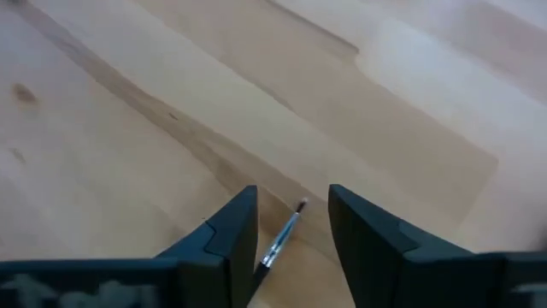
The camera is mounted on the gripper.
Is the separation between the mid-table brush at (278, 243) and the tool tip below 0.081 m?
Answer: Yes
